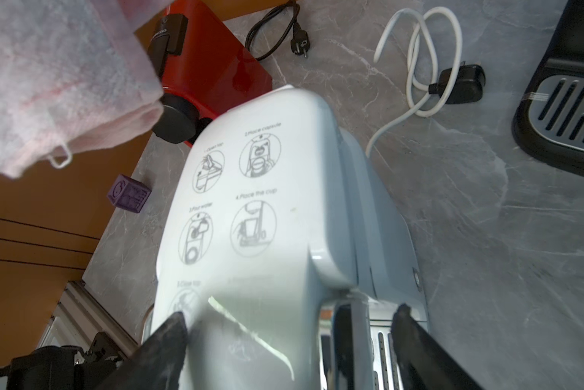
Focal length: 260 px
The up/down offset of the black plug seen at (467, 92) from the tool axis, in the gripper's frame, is 4 centimetres up.
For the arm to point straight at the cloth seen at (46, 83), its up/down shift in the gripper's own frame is 8 centimetres up.
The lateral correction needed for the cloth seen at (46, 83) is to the left.
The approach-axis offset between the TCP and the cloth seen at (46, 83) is 3 centimetres.
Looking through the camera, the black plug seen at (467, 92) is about 31 centimetres away.
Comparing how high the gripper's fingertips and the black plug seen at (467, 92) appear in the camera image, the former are lower.
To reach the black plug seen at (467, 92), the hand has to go right.
